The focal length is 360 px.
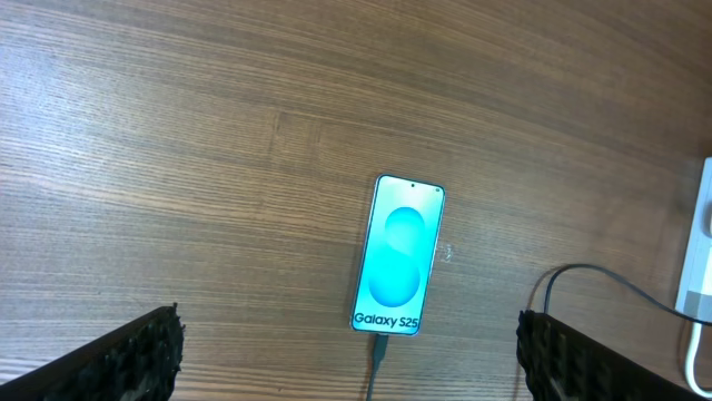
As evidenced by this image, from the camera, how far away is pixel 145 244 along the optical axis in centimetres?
28.6

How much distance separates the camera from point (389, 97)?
1.114 feet

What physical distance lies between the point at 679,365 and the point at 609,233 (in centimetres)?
22.1

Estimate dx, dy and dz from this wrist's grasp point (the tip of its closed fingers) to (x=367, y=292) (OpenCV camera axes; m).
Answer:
(0.011, 0.050, 0.239)

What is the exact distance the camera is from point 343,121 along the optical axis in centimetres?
32.8

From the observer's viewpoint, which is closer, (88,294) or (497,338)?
(88,294)

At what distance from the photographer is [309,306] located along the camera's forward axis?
12.84 inches

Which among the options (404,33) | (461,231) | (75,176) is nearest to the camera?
(75,176)

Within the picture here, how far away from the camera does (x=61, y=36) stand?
26.5 centimetres

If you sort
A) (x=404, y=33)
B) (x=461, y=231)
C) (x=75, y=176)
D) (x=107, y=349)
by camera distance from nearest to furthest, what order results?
(x=107, y=349) < (x=75, y=176) < (x=404, y=33) < (x=461, y=231)

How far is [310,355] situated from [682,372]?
19.69 inches

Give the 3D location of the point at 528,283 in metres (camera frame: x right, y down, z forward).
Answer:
(0.189, 0.090, 0.394)

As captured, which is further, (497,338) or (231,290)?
(497,338)

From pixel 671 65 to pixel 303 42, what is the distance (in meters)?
0.456

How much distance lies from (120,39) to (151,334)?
283mm

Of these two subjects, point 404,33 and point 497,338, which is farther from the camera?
point 497,338

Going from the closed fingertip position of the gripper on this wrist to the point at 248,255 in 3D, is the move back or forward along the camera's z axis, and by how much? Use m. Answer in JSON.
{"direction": "forward", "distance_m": 0.214}

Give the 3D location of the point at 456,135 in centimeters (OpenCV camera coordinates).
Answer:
(10.0, -6.6, 36.1)

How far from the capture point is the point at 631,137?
42.8 cm

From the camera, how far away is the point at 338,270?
332 mm

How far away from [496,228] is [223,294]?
27.6cm

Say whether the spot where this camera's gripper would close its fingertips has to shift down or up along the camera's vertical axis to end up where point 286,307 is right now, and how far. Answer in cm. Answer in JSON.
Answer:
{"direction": "down", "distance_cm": 6.1}

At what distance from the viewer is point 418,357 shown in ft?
1.180

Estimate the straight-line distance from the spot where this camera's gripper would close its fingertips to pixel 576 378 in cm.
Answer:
5.1

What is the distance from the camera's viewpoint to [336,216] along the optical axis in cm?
33.0

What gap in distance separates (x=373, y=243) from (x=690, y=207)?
0.438 meters

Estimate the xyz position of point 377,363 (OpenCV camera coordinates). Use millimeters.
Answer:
(20, 156, 347)
